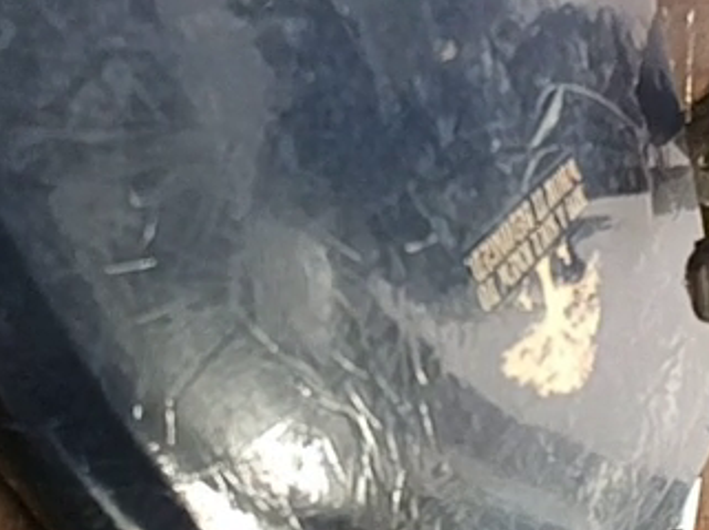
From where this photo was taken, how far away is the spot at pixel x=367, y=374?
Around 3.5 inches.
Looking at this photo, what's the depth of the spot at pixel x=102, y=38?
Around 2.6 inches.
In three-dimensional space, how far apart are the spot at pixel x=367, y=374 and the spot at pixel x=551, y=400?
Around 1.7 inches.
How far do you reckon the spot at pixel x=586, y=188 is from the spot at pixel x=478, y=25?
Around 1.5 inches.
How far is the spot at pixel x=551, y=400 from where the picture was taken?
Around 4.7 inches.
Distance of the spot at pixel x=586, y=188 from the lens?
Around 4.9 inches.
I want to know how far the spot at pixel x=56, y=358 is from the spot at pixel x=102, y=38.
Around 1.2 inches.
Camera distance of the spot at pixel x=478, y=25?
Around 4.0 inches.
